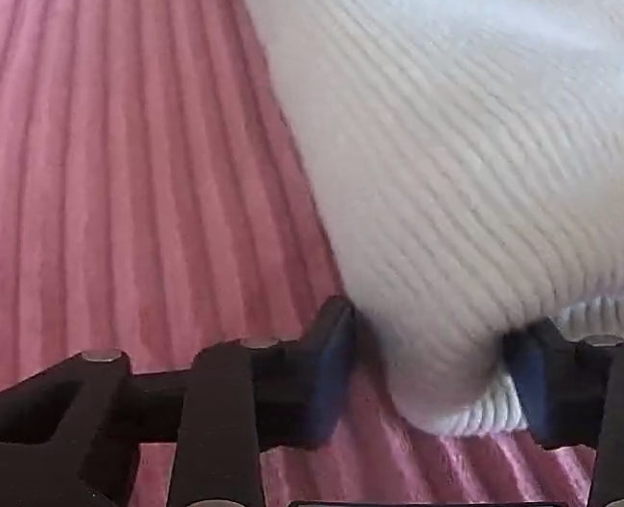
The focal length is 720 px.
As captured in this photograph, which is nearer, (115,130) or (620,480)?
(620,480)

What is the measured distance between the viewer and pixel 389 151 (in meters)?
0.144

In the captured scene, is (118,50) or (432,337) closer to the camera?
(432,337)

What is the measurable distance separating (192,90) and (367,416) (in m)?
0.124

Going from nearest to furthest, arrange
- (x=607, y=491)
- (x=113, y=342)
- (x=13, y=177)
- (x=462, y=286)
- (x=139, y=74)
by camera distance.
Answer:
(x=607, y=491), (x=462, y=286), (x=113, y=342), (x=13, y=177), (x=139, y=74)

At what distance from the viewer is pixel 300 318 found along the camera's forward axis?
6.72 inches

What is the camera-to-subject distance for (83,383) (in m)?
0.094

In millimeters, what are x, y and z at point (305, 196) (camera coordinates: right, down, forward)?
(-2, -16, 200)

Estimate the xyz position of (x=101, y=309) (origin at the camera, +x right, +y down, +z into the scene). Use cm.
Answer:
(-5.1, 1.4, 16.9)

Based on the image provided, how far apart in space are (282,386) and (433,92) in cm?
8.0

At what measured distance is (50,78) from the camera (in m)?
0.226

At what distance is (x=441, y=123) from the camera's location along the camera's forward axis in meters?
0.144

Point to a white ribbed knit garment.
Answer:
(520, 68)

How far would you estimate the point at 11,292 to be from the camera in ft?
0.555

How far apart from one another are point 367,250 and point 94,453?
71mm

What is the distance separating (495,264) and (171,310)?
82 mm

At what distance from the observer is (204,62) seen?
237 mm

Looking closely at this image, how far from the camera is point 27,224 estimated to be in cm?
18.3
